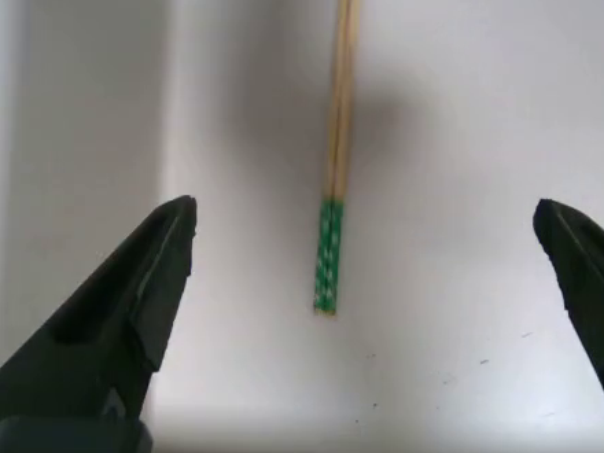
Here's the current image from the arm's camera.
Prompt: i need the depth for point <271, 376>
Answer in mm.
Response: 322

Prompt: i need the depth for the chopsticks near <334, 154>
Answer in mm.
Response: 301

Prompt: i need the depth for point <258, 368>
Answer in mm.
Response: 323

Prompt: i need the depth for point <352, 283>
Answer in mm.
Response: 312

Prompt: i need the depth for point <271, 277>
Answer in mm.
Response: 320

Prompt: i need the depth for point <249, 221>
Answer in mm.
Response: 319

